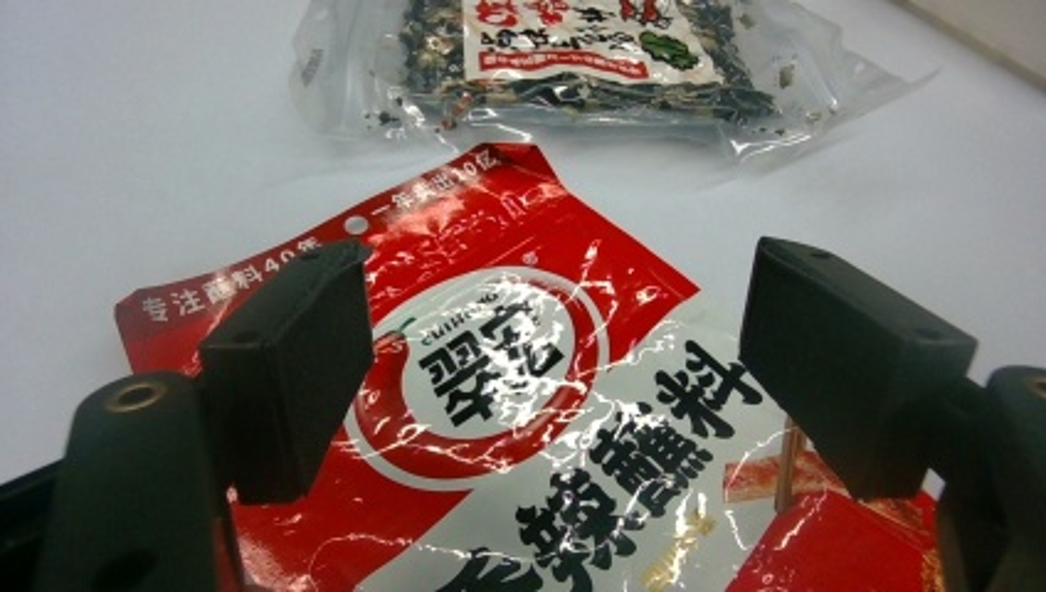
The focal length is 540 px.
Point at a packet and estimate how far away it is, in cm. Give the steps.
Pixel: (731, 75)
Edge pixels: (292, 80), (899, 80)
Span in pixels = 899 - 292 = 607 px
Actual span ≈ 26.6 cm
Distance = focal length × actual span / span in pixels = 540 × 26.6 / 607 = 23.7 cm
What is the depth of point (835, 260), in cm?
9.4
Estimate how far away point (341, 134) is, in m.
0.206
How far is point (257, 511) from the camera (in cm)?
12.8
